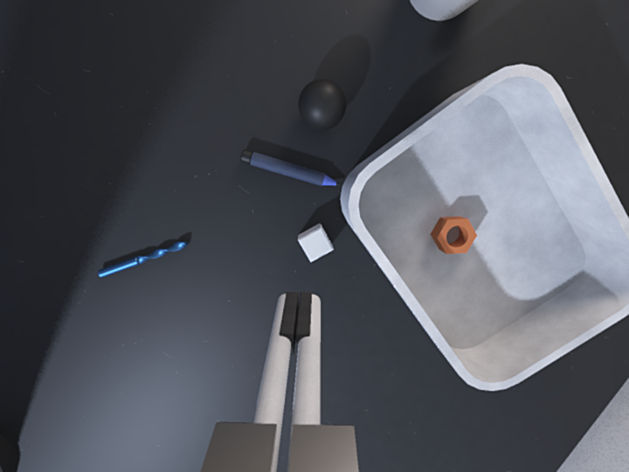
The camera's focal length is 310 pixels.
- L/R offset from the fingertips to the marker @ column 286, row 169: 18 millimetres left
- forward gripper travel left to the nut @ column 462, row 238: 128 millimetres
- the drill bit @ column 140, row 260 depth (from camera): 296 millimetres
